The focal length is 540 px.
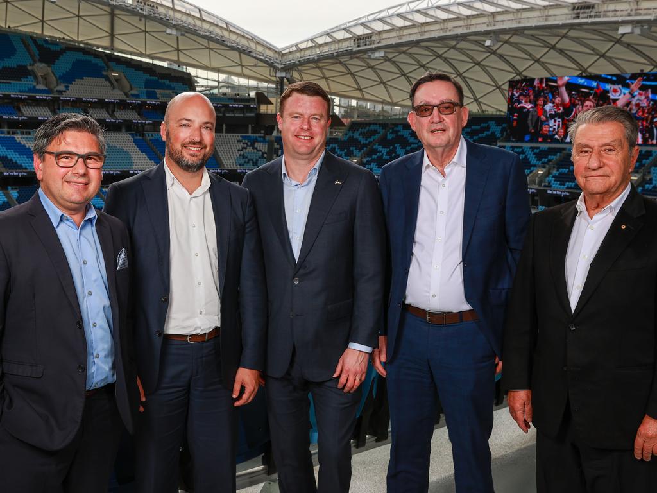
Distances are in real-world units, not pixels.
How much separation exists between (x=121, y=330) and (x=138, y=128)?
102 ft

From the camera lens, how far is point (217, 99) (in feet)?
111

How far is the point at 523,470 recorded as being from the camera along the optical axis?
3.34 meters

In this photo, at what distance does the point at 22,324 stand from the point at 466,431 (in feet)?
6.53

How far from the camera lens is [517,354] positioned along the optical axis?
2.47 meters

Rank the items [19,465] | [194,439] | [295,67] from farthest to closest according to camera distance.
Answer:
[295,67]
[194,439]
[19,465]

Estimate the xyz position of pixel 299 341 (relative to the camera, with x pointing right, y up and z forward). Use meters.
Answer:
(-0.13, -0.44, 2.49)

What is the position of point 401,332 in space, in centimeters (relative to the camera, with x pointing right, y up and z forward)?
(37, -44, 272)

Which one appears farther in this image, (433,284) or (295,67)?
(295,67)

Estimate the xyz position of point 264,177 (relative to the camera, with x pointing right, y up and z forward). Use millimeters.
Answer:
(-315, 340, 2648)

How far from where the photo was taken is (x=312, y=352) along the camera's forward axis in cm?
249

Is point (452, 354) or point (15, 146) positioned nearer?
point (452, 354)

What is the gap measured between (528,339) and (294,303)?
3.55 ft

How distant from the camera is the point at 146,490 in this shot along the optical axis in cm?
239

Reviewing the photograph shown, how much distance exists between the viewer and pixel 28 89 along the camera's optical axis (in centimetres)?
2862

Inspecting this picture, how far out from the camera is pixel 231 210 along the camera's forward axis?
2.52 metres

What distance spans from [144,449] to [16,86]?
3169cm

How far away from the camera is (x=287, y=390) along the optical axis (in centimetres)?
254

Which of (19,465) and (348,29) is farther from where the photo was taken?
(348,29)

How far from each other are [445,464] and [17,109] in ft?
101

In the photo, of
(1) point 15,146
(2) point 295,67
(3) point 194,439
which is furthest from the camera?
(2) point 295,67

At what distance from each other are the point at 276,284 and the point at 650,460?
174 cm

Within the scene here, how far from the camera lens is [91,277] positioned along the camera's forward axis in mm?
2082
